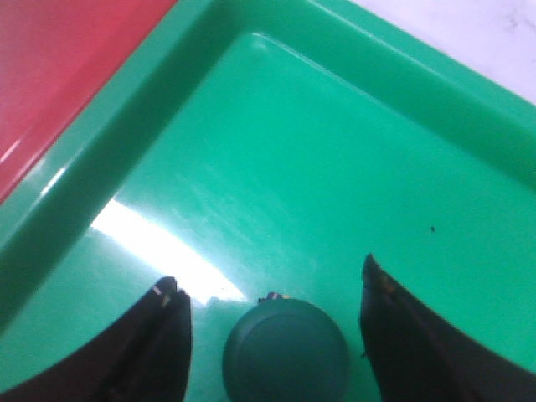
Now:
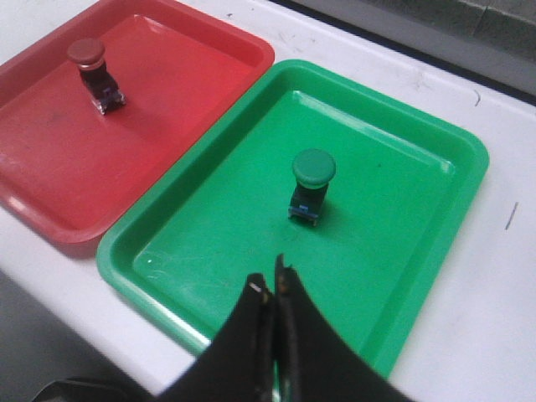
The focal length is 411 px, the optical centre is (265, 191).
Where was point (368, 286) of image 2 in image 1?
out of view
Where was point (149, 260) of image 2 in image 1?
out of view
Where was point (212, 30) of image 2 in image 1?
out of view
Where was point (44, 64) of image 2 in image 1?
out of view
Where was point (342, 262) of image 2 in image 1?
out of view
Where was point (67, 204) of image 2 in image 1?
out of view
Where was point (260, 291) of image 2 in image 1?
on the gripper
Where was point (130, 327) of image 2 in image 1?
out of view
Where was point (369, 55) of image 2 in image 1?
out of view
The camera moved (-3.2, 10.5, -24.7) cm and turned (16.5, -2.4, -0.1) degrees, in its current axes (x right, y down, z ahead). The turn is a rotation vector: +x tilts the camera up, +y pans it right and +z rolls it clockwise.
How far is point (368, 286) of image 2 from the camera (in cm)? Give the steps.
Same point in image 1: out of view, so can't triangulate
Estimated depth ≈ 37.2 cm
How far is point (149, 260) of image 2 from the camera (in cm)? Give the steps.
Same point in image 1: out of view, so can't triangulate
Estimated depth ≈ 38.2 cm
